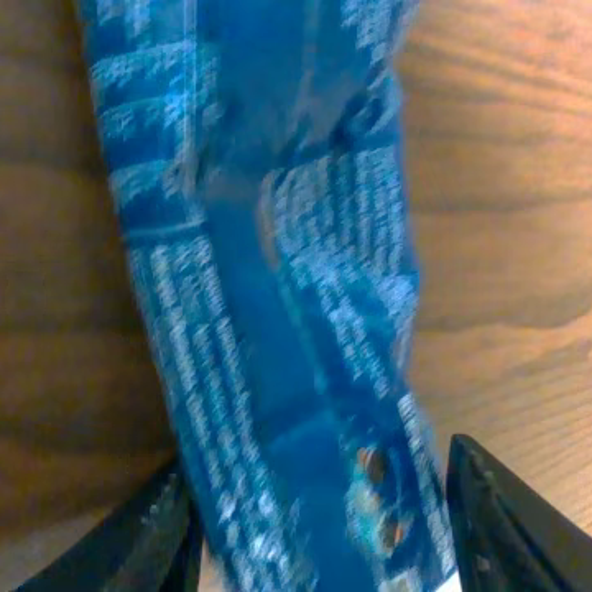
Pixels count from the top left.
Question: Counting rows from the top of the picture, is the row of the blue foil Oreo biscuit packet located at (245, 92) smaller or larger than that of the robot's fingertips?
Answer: smaller

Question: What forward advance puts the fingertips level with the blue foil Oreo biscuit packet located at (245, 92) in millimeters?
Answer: 15

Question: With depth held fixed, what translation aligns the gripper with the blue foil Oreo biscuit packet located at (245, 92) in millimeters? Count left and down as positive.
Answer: 10, -65

